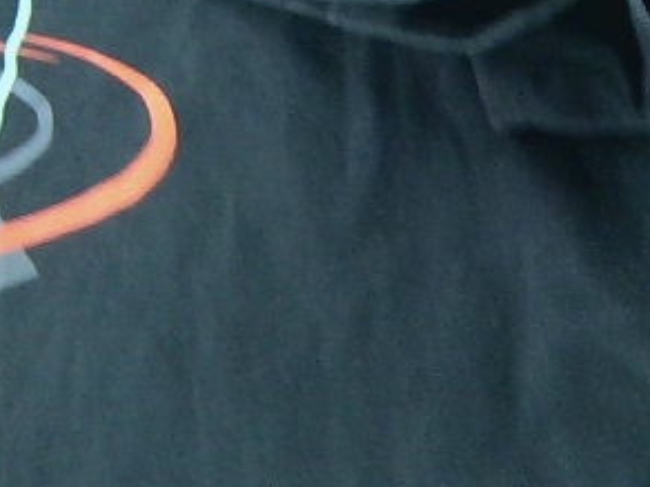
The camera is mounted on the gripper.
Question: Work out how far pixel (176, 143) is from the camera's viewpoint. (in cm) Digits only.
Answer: 26.4

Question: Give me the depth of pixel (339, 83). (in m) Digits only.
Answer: 0.240

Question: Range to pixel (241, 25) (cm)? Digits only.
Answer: 25.5

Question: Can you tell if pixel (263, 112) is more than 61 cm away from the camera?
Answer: nope

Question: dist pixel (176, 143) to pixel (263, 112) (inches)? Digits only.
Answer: 1.0

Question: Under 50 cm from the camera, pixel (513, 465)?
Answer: yep

